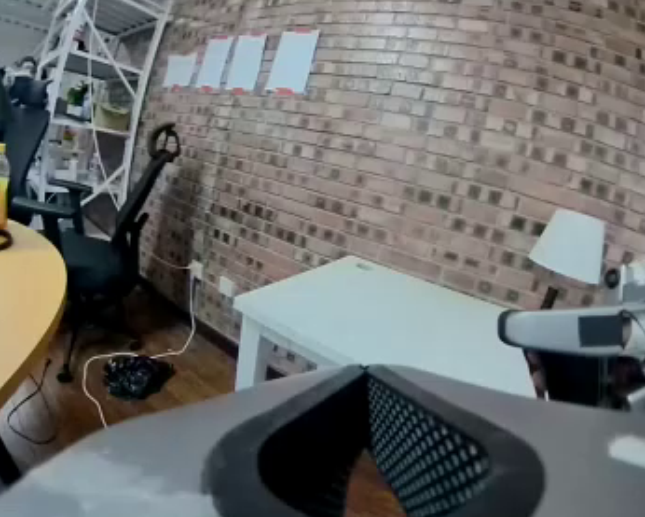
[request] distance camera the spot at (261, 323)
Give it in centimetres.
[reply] 55.3 centimetres
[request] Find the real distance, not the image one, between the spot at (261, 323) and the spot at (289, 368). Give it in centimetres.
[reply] 65.4 centimetres
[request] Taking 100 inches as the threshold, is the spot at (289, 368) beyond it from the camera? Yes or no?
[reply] no
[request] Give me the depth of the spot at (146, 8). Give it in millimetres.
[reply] 1184 millimetres
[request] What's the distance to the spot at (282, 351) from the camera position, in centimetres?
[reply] 113.2 centimetres
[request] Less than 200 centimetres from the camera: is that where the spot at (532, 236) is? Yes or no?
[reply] yes
